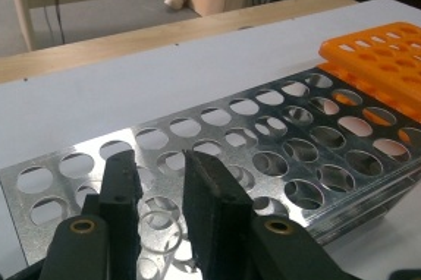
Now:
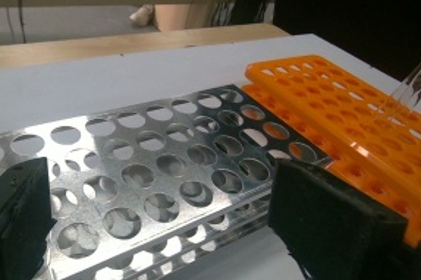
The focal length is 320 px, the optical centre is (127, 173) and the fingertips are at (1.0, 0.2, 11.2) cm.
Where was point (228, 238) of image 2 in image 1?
[326, 239]
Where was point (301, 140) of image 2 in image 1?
[412, 124]
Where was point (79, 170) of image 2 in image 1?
[174, 176]
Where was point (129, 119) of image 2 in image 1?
[213, 115]
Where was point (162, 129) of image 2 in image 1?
[251, 125]
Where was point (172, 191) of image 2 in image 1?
[277, 193]
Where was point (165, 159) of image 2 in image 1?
[261, 157]
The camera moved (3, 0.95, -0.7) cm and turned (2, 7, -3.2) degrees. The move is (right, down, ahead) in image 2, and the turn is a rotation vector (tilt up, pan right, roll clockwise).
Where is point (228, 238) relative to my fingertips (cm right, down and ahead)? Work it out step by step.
Match in image 1: (326, 239)
Lens distortion: small
Corrected for the turn = (326, 239) rotated by (-2, -7, 3.2) degrees = (273, 256)
Shift in x = 273 - 228 = 45 px
Pixels from centre = 273 - 127 = 146 px
Depth = (focal length · move right - pixels from centre · move ahead) / shift = (320 · 3 - 146 · (-0.7)) / 45 = (960 - (-102.2)) / 45 = 1062.2 / 45 = 23.6 cm
Right of the camera = (x - centre x) · depth / focal length = (228 - 127) · 23.6 / 320 = 7.4 cm
Down from the camera = (y - centre y) · depth / focal length = (238 - 173) · 23.6 / 320 = 4.8 cm
From the fingertips = (right, down, depth) - fingertips = (7.4, 4.8, 23.6) - (1.0, 0.2, 11.2) = (6.4, 4.6, 12.4) cm
Between the fingers? no
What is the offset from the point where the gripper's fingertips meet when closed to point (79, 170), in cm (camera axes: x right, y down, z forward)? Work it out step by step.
Match in image 1: (174, 176)
Lens distortion: small
Corrected for the turn = (174, 176) rotated by (-2, -7, 3.2) degrees = (134, 189)
Shift in x = 134 - 79 = 55 px
Pixels from centre = 134 - 127 = 7 px
Depth = (focal length · move right - pixels from centre · move ahead) / shift = (320 · 3 - 7 · (-0.7)) / 55 = (960 - (-4.9)) / 55 = 964.9 / 55 = 17.5 cm
Right of the camera = (x - centre x) · depth / focal length = (79 - 127) · 17.5 / 320 = -2.6 cm
Down from the camera = (y - centre y) · depth / focal length = (170 - 173) · 17.5 / 320 = -0.2 cm
From the fingertips = (right, down, depth) - fingertips = (-2.6, -0.2, 17.5) - (1.0, 0.2, 11.2) = (-3.6, -0.4, 6.3) cm
Between the fingers? no
